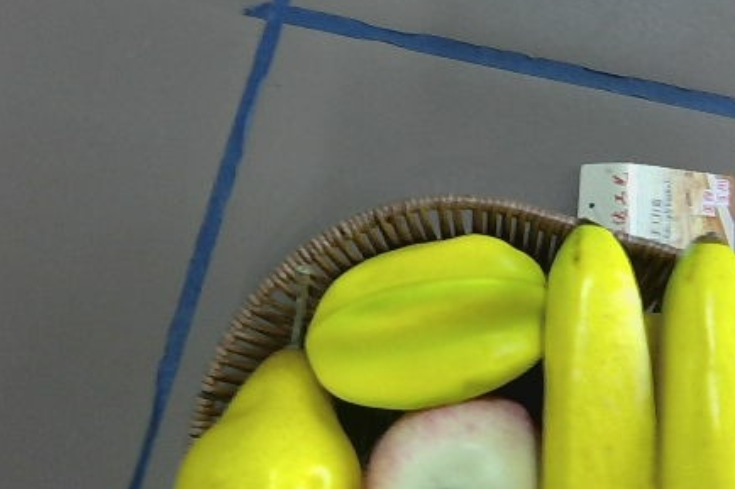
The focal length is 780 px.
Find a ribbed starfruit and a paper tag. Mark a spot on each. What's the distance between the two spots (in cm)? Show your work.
Ribbed starfruit: at (429, 324), depth ≈ 30.3 cm
Paper tag: at (671, 205), depth ≈ 36.7 cm
Offset across the image ≈ 12.1 cm
Depth offset = 36.7 - 30.3 = 6.4 cm
Distance = √(offset across the image² + depth offset²) = √(12.1² + 6.4²) = 13.7 cm
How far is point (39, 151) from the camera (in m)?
0.41
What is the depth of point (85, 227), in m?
0.40
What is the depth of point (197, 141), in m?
0.40
